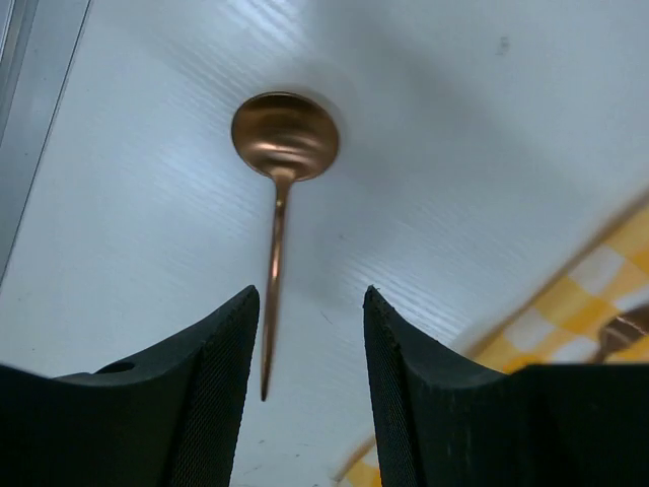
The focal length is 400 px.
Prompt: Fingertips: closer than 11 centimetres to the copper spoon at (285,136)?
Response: yes

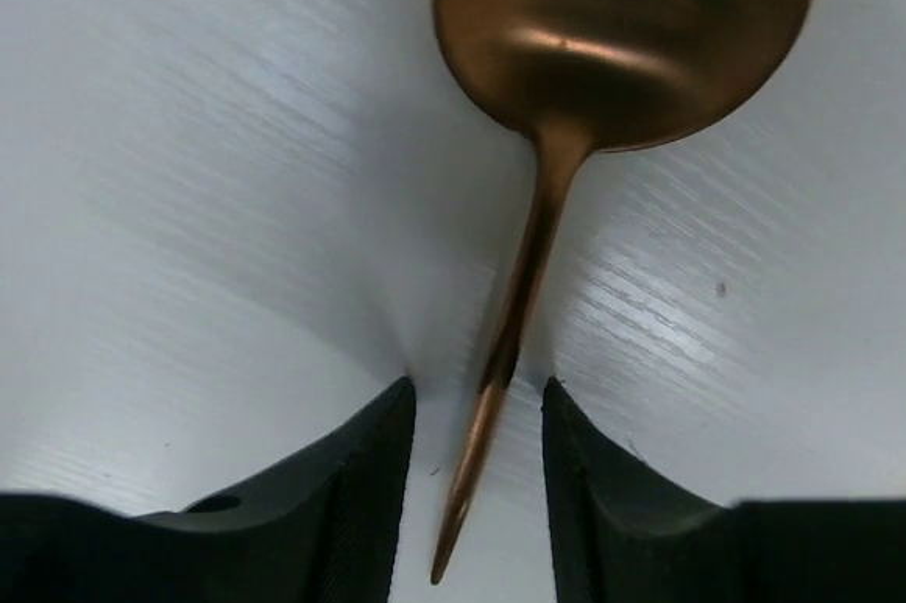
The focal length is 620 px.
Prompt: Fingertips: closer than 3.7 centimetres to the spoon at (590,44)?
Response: no

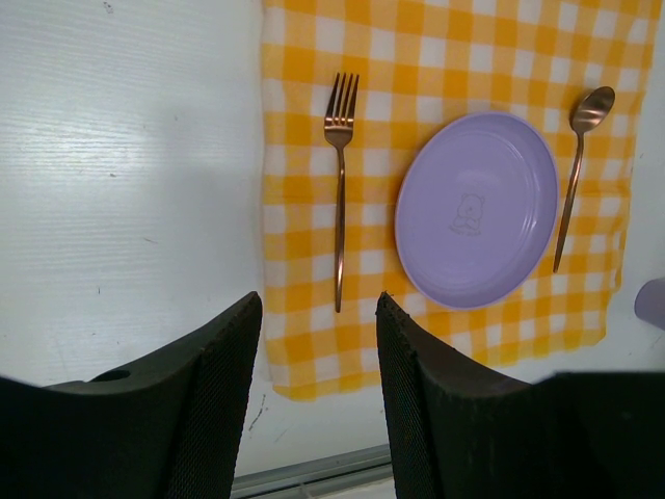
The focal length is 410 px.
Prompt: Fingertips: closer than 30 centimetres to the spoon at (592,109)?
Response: no

